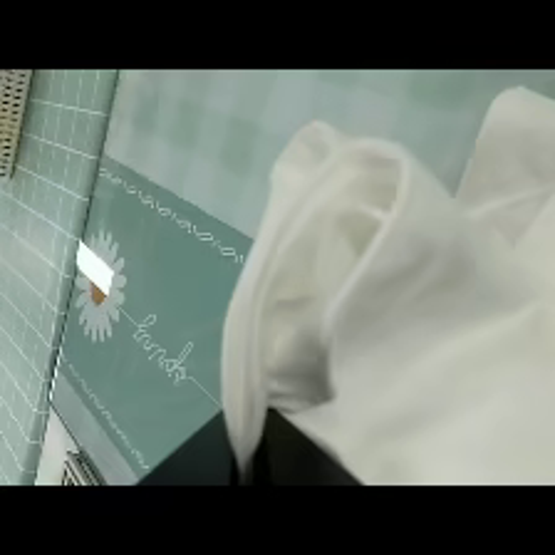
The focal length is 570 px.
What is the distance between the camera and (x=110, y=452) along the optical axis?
62.2 cm

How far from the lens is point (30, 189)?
2.665ft

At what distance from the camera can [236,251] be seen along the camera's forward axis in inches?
17.55

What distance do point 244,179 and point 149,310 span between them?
0.178 meters

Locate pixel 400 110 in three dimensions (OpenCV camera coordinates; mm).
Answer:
(92, -115, 330)

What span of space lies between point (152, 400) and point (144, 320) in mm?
78

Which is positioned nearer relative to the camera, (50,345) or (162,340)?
(162,340)

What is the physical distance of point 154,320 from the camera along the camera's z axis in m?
0.547

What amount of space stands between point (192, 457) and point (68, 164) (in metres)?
0.635

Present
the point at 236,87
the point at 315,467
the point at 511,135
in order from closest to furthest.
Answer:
the point at 315,467
the point at 511,135
the point at 236,87

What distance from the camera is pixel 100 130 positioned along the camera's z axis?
2.079 feet

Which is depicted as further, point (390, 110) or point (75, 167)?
point (75, 167)

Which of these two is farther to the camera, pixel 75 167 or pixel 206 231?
pixel 75 167

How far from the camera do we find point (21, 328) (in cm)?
85.2

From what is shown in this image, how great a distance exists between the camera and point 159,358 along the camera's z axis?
1.769 ft

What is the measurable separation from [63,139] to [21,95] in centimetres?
16.2

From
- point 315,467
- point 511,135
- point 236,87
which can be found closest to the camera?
point 315,467

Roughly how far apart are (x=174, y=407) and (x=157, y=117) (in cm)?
27.4

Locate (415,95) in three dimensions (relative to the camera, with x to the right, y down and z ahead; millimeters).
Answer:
(98, -121, 322)

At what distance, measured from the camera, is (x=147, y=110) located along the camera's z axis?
555 mm

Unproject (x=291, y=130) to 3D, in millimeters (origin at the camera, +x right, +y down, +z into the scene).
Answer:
(35, -125, 397)

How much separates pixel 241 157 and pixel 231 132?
2.5 cm

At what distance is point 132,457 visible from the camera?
583 millimetres
